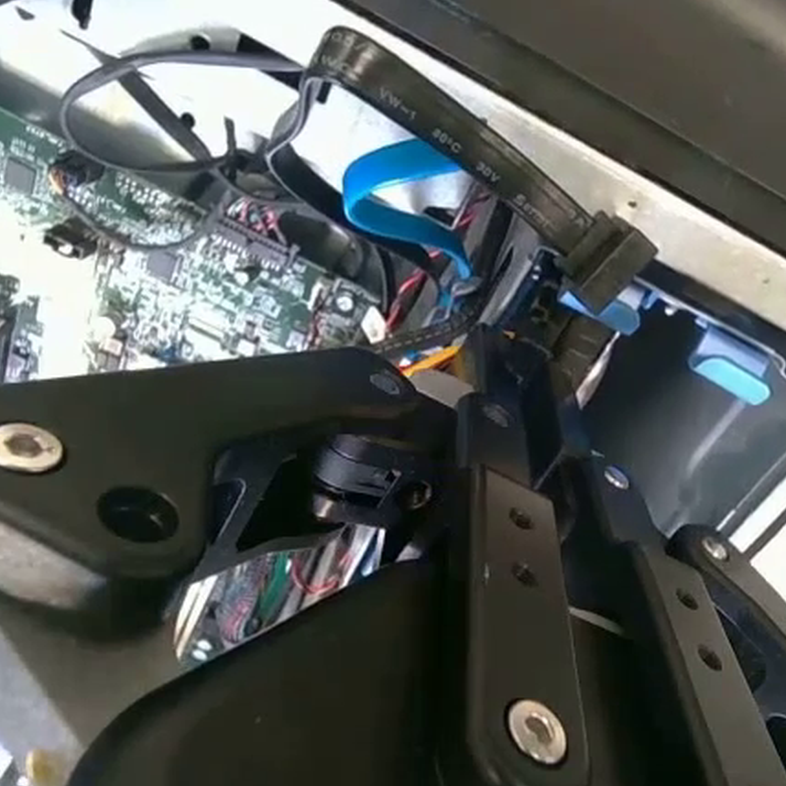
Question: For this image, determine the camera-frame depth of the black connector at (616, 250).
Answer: Approx. 4.3 in

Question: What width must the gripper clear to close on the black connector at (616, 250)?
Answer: Approx. 0.5 in

